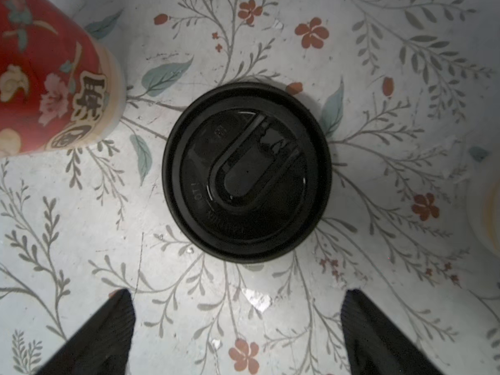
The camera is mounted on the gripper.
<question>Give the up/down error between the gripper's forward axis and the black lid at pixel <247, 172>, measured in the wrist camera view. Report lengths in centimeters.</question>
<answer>Up: 1.8 centimetres</answer>
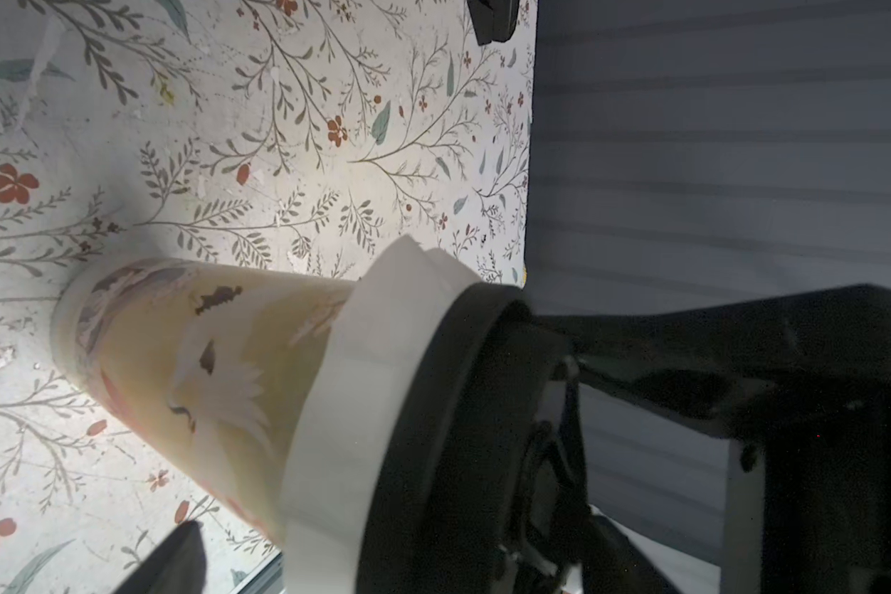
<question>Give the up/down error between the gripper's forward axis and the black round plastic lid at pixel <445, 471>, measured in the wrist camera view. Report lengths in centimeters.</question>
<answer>Up: 2.5 centimetres</answer>
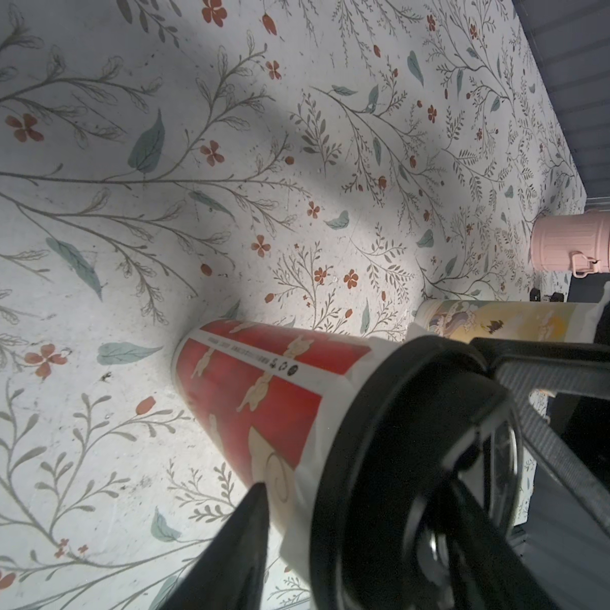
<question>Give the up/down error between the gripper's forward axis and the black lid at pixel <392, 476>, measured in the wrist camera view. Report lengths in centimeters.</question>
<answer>Up: 1.9 centimetres</answer>
